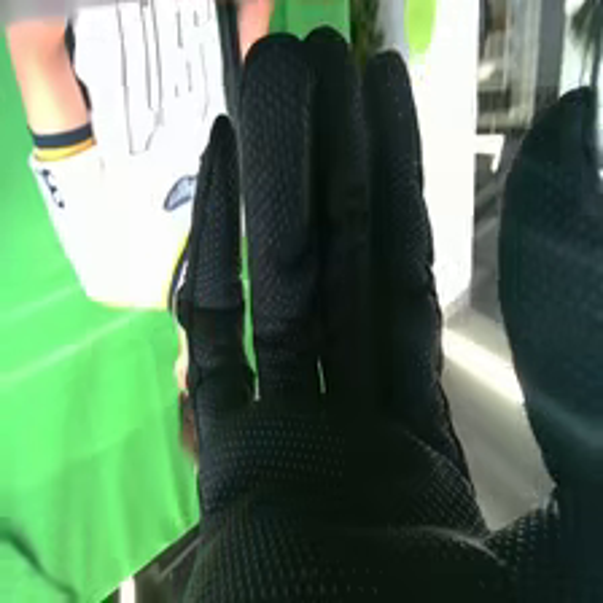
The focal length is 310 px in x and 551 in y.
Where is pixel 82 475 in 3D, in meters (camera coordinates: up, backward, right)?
(-0.340, -1.035, -0.764)

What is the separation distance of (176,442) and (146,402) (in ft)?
0.503

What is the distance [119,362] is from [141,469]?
0.265 m

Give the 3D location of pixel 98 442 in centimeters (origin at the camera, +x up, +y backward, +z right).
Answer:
(-28.0, -104.3, -71.3)

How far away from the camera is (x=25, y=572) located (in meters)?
1.004

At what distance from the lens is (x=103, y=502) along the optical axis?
108.9 cm

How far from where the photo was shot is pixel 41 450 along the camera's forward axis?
95.8 cm

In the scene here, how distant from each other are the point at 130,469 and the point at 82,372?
27.4cm

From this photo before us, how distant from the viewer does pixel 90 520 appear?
3.541 ft

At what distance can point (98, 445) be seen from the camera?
41.14 inches

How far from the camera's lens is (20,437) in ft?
3.021

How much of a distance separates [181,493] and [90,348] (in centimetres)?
48.4

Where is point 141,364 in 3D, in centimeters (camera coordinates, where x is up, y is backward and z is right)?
(-13.0, -106.7, -57.5)

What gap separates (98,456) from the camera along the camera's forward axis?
1051 mm

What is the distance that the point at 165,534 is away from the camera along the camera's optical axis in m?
1.233

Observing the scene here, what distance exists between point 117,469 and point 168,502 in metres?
0.211

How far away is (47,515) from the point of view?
100.3 cm
